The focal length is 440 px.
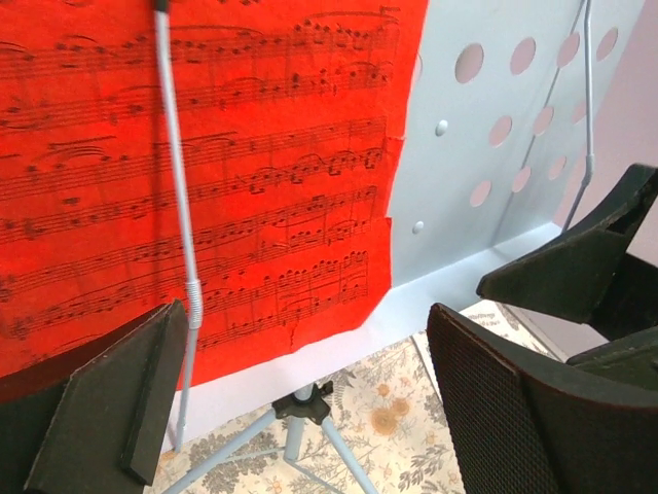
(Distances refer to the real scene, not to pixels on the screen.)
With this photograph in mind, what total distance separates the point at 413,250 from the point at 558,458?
223 mm

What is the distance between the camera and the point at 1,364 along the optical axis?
0.537ft

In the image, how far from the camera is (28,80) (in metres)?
0.125

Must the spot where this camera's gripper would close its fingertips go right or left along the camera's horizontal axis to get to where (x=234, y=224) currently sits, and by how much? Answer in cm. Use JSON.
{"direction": "left", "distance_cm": 3.4}

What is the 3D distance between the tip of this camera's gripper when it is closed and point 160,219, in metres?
0.070

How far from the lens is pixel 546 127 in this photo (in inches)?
12.06

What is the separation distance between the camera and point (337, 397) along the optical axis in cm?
73.5

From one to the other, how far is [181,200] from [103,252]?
42 millimetres

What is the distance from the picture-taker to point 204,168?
17.2 cm

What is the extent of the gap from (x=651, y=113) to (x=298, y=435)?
0.686 metres

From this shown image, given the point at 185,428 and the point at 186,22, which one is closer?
the point at 186,22

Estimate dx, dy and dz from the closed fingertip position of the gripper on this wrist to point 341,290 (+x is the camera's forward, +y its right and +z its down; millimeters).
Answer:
(107, 16, 5)

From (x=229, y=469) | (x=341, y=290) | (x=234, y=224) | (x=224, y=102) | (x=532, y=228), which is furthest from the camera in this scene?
(x=229, y=469)

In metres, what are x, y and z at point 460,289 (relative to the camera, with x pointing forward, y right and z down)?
(0.315, 0.092, 0.030)

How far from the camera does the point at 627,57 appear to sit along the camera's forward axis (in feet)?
2.214

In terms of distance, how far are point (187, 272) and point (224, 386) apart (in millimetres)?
90

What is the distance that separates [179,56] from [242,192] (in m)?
0.060

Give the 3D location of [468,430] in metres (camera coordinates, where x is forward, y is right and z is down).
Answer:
(0.111, 0.035, 0.046)

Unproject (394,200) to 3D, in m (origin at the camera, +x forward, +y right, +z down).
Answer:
(0.251, 0.036, -0.026)

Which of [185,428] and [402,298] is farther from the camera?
[402,298]

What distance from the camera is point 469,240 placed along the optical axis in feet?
1.072

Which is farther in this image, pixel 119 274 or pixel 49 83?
pixel 119 274

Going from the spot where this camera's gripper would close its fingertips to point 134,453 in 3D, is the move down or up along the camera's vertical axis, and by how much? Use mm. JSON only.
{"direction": "down", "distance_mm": 29}

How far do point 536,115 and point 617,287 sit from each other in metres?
0.118

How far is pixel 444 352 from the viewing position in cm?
13.1

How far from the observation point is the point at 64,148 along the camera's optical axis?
0.458 feet

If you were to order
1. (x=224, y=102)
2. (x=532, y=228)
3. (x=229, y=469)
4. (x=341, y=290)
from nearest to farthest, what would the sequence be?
(x=224, y=102)
(x=341, y=290)
(x=532, y=228)
(x=229, y=469)
